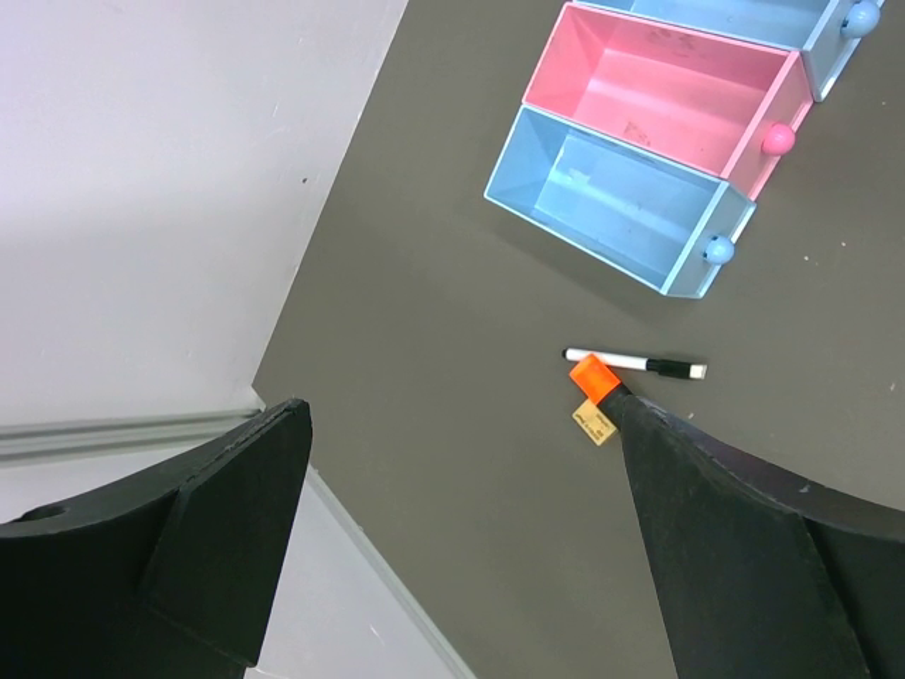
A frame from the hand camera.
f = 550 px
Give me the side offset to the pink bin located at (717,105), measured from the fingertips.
Right by 7.1 inches.
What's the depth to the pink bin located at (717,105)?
About 15.4 inches.
